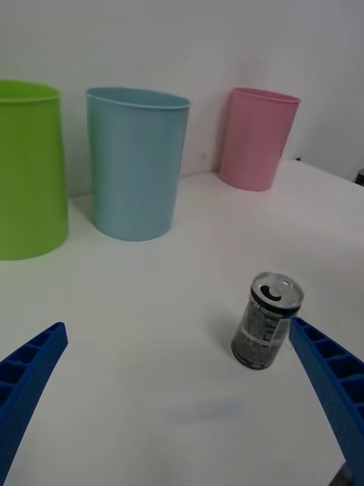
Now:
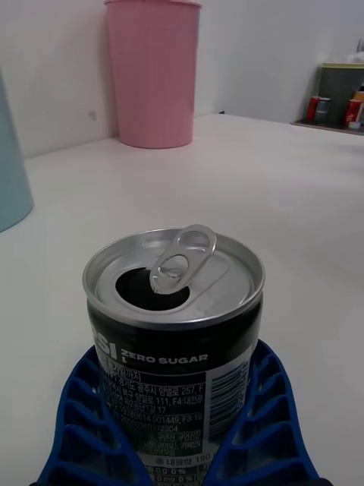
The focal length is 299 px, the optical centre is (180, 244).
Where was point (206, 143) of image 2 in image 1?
[282, 190]
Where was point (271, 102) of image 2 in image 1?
[344, 152]
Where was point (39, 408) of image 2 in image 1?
[198, 325]
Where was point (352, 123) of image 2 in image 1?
out of view
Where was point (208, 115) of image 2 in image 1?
[287, 160]
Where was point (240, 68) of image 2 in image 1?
[322, 125]
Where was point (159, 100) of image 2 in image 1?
[256, 158]
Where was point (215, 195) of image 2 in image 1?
[283, 238]
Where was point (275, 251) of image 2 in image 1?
[313, 284]
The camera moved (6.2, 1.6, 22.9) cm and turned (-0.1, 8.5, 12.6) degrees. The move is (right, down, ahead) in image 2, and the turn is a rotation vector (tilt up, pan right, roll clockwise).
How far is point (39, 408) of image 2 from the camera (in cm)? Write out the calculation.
Same point in image 1: (198, 325)
Lens distortion: small
Corrected for the turn = (198, 325) rotated by (0.1, -8.5, -12.6) degrees = (171, 323)
Parallax in x = 171 - 39 = 132 px
Pixels from centre = 171 - 180 = -9 px
Depth = (focal length * move right - pixels from centre * move ahead) / parallax = (299 * 6.2 - (-9) * 22.9) / 132 = (1853.8 - (-206.1)) / 132 = 2059.9 / 132 = 15.6 cm
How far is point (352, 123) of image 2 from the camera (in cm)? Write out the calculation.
Same point in image 1: out of view, so can't triangulate
Estimated depth ≈ 134.8 cm
